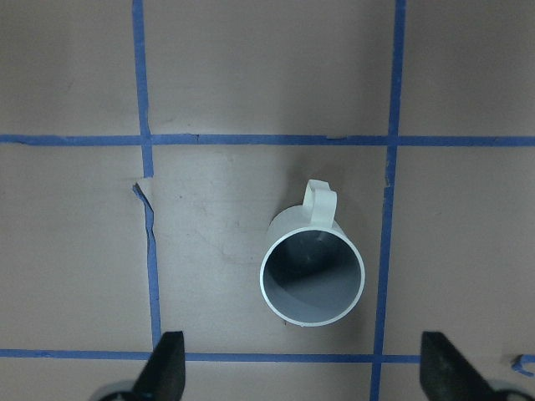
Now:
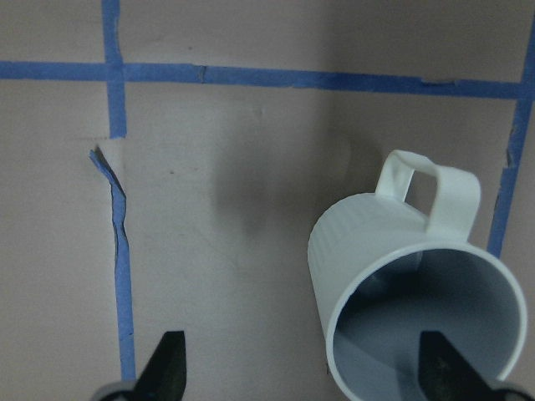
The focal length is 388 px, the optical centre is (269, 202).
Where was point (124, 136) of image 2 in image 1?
[152, 176]
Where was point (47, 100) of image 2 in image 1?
[107, 157]
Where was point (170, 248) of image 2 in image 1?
[180, 243]
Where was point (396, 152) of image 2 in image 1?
[309, 180]
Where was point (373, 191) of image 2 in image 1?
[304, 204]
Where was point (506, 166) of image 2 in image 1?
[386, 186]
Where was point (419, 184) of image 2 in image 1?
hidden
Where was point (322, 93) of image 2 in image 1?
[268, 147]
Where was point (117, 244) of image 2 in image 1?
[148, 241]
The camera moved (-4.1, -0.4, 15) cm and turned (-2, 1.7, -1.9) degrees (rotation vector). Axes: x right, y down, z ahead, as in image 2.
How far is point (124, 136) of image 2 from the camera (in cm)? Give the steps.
Match in image 1: (152, 176)
Lens distortion: small
With the camera's turn undone = (152, 176) rotated by (2, -1.7, 1.9) degrees = (140, 158)
Shift in y = 158 - 136 = 22 px
Pixels from centre = 158 - 202 = -44 px
Depth = (focal length * move down - pixels from centre * move ahead) / shift = (388 * (-0.4) - (-44) * 15) / 22 = (-155.2 - (-660)) / 22 = 504.8 / 22 = 22.9 cm
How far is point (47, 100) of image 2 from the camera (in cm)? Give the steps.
Match in image 1: (107, 157)
Lens distortion: small
With the camera's turn undone = (107, 157) rotated by (2, -1.7, 1.9) degrees = (94, 137)
Shift in x = 94 - 47 = 47 px
Pixels from centre = 94 - 269 = -175 px
Depth = (focal length * move right - pixels from centre * move ahead) / shift = (388 * (-4.1) - (-175) * 15) / 47 = (-1590.8 - (-2625)) / 47 = 1034.2 / 47 = 22.0 cm
